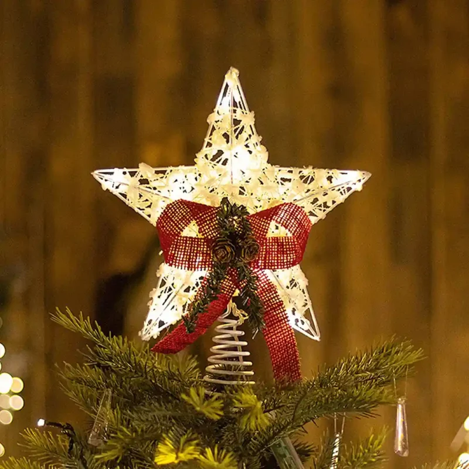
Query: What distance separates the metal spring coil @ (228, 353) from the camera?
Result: 0.727 m
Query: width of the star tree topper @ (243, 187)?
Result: 0.238 m
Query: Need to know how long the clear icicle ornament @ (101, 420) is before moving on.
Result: 0.045 m
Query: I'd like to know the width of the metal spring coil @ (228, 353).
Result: 0.034 m
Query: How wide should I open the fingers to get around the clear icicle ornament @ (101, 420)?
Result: 0.011 m
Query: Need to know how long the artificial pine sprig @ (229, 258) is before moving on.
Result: 0.105 m
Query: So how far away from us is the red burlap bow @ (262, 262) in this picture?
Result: 0.698 m
